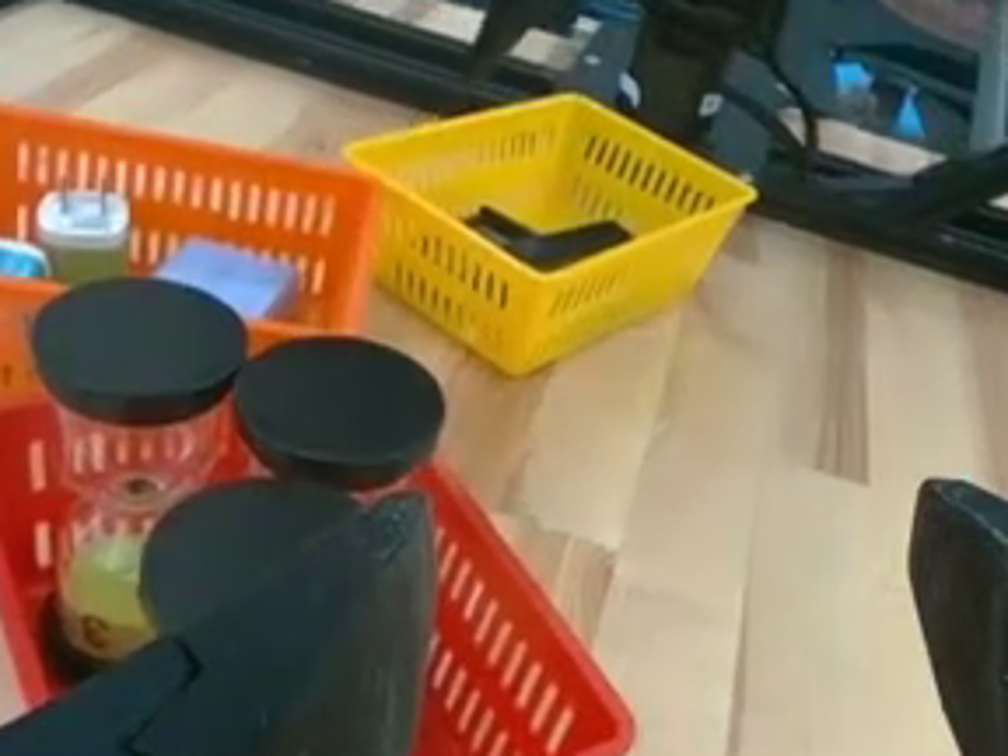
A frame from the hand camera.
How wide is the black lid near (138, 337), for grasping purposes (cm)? Somewhere near 4.3cm.
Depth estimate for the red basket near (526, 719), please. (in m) About 0.272m from the camera.
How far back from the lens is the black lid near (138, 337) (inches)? Maybe 9.7in.
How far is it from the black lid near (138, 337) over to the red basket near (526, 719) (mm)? Just about 127mm.
